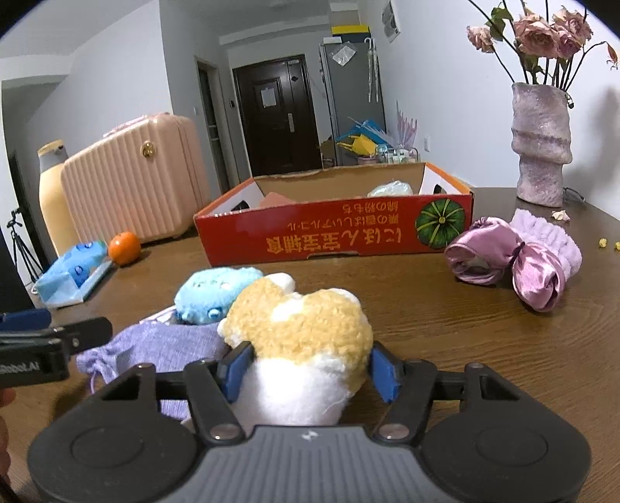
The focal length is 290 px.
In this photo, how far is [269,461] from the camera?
0.05m

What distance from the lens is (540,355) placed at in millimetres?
159

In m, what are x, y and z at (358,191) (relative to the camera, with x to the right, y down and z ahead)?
(0.086, -0.160, 0.505)

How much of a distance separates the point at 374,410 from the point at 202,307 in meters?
0.16

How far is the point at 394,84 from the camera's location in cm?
193.1

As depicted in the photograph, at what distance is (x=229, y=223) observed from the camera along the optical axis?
325mm

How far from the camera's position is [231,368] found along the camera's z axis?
10.2cm

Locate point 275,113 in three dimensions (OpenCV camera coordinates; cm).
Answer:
(-57.0, -266.5, 408.1)

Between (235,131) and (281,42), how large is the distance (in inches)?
67.51

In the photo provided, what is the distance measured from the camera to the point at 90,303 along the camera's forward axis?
13.24 inches

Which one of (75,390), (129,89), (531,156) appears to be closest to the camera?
(75,390)

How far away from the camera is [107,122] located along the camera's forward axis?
6.846 ft

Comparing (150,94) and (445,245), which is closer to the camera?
(445,245)

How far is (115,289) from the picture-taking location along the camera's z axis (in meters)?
0.36

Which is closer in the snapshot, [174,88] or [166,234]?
[166,234]

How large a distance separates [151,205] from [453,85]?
4.522ft

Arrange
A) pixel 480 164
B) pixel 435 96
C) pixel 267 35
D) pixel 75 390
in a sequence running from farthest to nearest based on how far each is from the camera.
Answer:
pixel 267 35
pixel 435 96
pixel 480 164
pixel 75 390

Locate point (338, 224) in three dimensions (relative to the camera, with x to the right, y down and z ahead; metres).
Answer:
(0.030, -0.060, 0.309)

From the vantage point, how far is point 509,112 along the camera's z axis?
2.265 ft

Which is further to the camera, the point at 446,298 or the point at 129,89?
the point at 129,89

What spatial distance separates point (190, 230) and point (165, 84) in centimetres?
251.8

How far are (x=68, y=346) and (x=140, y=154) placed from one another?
415 millimetres

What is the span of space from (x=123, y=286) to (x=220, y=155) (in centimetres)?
376.8
